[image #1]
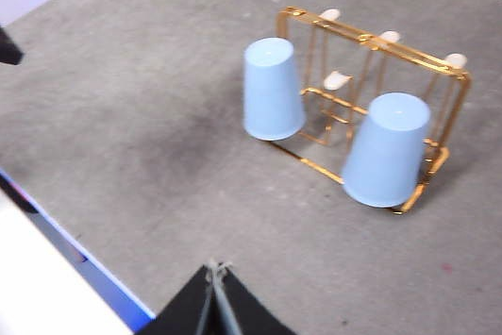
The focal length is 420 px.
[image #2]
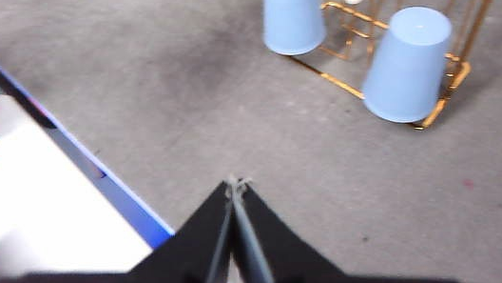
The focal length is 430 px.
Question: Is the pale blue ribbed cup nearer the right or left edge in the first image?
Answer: right

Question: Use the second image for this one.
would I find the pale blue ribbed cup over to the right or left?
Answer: right

